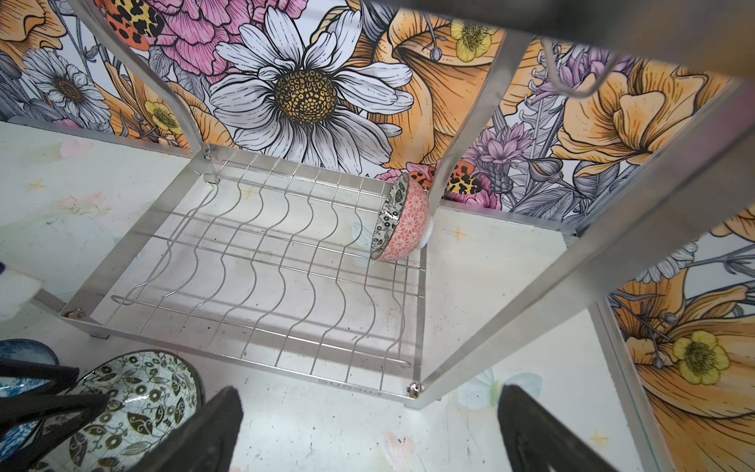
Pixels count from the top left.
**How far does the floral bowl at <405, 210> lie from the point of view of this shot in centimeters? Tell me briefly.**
Around 30.1 centimetres.

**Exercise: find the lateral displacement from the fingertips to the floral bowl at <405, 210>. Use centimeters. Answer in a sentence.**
It's 4.3 centimetres right.

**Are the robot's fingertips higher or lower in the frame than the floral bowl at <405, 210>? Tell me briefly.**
In the frame, the robot's fingertips appear lower than the floral bowl at <405, 210>.

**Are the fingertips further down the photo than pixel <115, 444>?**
No.

